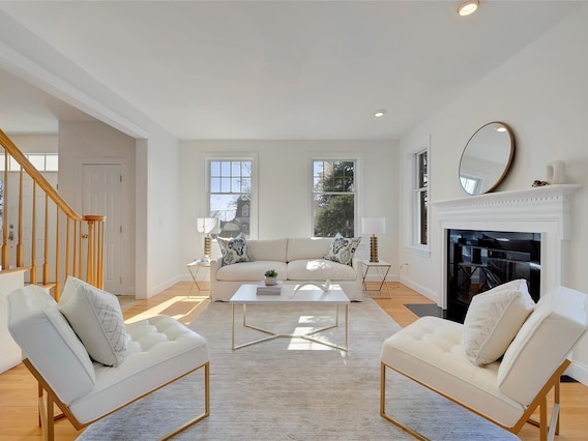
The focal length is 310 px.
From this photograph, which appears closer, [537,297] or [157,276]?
[537,297]

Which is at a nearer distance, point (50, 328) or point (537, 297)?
point (50, 328)

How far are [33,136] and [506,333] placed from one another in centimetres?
696

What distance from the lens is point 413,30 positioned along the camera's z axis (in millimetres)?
2429

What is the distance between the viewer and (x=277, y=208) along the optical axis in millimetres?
5695

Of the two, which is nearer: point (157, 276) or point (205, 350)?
point (205, 350)

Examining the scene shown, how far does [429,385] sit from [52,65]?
3721 millimetres

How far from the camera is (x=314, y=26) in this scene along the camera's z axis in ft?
7.80

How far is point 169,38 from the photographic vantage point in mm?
2506

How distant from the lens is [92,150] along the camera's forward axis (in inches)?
185

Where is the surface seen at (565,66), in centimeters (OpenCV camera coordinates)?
(202, -114, 234)

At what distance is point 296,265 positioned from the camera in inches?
181

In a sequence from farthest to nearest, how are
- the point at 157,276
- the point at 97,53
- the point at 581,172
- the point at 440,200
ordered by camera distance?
the point at 157,276
the point at 440,200
the point at 97,53
the point at 581,172

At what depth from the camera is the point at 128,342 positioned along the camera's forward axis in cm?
178

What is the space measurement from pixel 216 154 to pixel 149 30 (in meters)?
3.37

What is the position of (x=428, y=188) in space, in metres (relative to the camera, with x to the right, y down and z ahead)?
(1.98, -0.47, 4.63)

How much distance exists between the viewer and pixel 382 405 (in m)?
1.81

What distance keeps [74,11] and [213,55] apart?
102 cm

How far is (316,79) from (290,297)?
2231mm

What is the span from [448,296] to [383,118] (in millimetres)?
2578

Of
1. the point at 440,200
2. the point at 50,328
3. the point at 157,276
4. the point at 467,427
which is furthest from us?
the point at 157,276

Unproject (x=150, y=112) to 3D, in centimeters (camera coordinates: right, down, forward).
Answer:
(-198, -149, 424)

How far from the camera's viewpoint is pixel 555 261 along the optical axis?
2.35m
